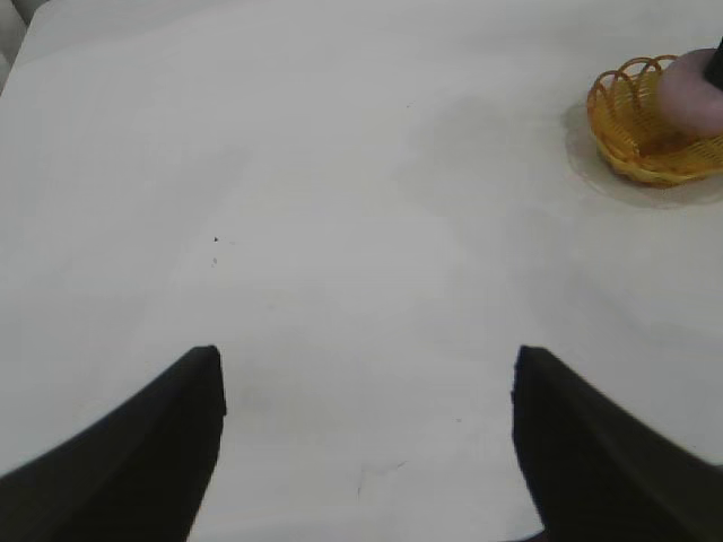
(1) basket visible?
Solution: Yes.
